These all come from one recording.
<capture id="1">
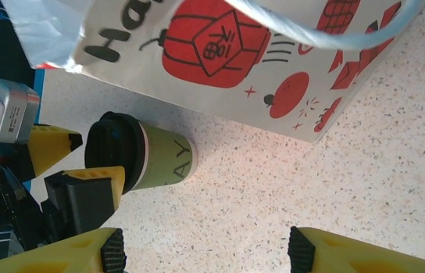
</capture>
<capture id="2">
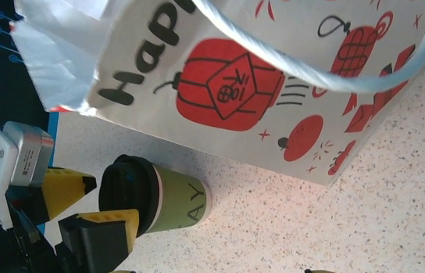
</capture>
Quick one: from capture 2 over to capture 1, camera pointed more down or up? Down.
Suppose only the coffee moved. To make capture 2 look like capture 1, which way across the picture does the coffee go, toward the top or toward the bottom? Toward the top.
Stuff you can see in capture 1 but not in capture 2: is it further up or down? Down.
